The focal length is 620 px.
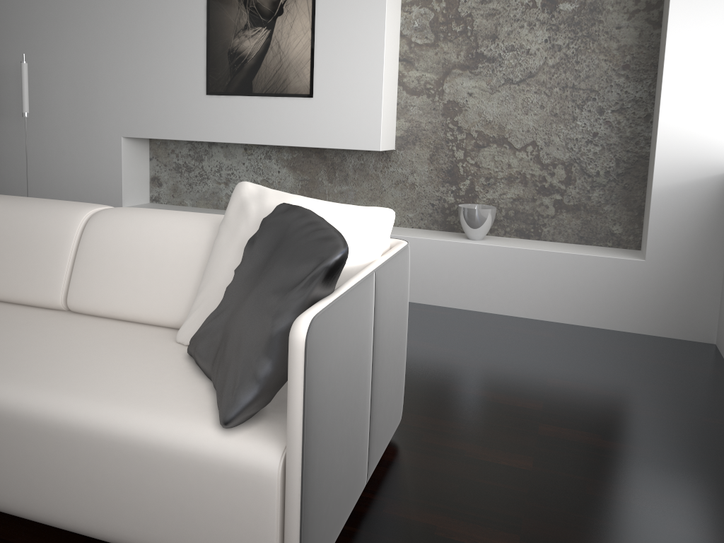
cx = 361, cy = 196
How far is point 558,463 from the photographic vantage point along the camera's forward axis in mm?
1955

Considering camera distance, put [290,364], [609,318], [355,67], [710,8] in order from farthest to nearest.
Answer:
[355,67] → [609,318] → [710,8] → [290,364]

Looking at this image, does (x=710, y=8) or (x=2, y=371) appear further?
(x=710, y=8)

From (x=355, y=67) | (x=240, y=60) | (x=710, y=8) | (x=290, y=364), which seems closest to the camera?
(x=290, y=364)

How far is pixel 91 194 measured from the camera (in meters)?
4.38

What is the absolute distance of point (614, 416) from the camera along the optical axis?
7.50ft

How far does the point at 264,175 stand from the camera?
4205 millimetres

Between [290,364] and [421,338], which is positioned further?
[421,338]

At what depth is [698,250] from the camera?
122 inches

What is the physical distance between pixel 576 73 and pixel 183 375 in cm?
274

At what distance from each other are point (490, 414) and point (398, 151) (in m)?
1.94

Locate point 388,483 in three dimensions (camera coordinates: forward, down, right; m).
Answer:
(1.81, 0.83, 0.08)

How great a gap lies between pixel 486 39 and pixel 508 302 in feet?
4.96

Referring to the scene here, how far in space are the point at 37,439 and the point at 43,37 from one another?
3708 millimetres

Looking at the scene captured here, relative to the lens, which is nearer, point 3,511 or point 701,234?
point 3,511

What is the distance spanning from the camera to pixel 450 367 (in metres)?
2.69

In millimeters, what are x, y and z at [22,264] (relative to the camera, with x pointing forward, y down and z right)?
(2156, 233, -1176)

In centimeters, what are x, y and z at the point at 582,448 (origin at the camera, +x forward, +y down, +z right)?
(205, 83, 73)

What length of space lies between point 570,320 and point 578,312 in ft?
0.21

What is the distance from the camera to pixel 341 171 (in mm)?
4010

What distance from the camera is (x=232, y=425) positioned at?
4.32 ft

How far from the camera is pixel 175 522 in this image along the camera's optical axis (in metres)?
1.34

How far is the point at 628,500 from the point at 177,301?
4.77 ft
